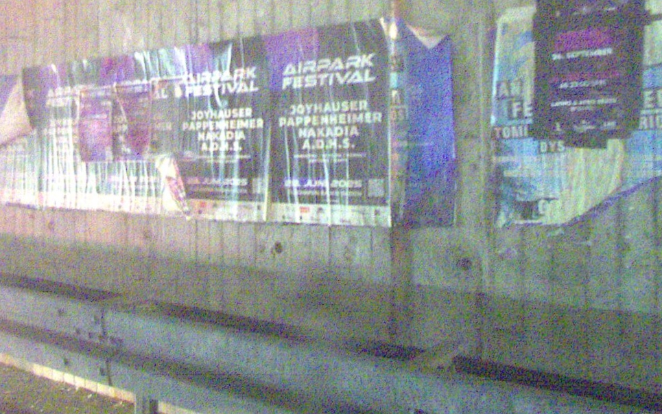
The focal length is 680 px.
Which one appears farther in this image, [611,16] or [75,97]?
[75,97]

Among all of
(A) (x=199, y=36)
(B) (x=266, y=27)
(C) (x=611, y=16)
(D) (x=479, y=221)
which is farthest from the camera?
(A) (x=199, y=36)

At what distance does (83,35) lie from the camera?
12.1 feet

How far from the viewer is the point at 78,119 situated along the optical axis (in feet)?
12.2

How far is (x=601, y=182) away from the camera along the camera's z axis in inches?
97.5

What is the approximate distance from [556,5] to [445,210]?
2.66 ft

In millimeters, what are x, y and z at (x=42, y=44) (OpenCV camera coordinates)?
(-1737, -945, 3866)

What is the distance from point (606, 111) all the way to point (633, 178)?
0.23m

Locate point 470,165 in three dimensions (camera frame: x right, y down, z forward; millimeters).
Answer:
(515, -157, 2731)

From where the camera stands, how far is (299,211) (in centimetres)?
305

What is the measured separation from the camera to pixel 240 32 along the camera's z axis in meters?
3.16

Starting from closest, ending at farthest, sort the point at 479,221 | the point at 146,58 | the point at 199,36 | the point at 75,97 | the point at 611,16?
the point at 611,16 → the point at 479,221 → the point at 199,36 → the point at 146,58 → the point at 75,97

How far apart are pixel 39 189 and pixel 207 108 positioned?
1.38m

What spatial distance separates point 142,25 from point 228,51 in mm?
604

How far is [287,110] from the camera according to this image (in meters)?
3.04

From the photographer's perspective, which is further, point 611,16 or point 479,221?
point 479,221

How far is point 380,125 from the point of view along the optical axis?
2.85m

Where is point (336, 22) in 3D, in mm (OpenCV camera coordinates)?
(19, -756, 2889)

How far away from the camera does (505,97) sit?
2609mm

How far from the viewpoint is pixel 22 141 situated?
13.1 feet

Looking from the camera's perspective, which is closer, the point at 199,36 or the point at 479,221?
the point at 479,221

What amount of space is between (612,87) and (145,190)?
219 cm

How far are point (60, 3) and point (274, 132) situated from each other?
5.70 feet
